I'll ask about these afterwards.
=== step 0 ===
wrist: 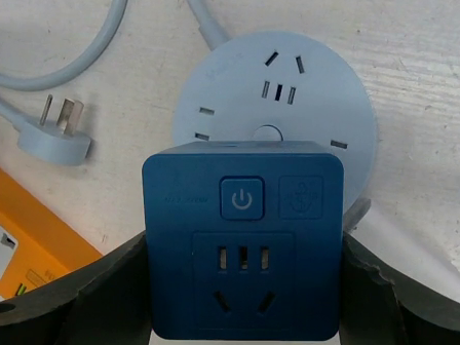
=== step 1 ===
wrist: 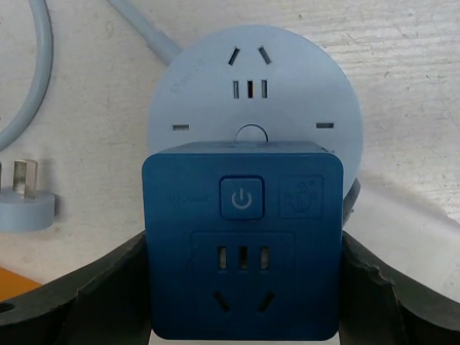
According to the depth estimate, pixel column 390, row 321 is 7.7 centimeters from the camera.
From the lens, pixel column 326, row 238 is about 11.2 centimeters away.
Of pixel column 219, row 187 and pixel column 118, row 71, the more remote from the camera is pixel column 118, row 71.
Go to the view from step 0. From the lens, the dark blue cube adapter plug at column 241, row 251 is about 11.9 centimeters away.
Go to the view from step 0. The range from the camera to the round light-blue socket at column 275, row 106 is 18.9 centimeters.
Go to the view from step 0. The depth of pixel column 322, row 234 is 11.4 centimeters.
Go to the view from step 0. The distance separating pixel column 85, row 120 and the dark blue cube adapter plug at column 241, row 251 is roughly 17.8 centimeters.
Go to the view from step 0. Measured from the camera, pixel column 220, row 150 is 12.6 centimeters away.
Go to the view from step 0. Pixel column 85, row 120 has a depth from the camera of 26.0 centimeters.
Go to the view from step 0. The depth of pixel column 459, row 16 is 18.3 centimeters.
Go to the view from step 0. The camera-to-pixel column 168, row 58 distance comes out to 23.6 centimeters.
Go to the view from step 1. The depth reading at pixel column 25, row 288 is 24.8 centimeters.
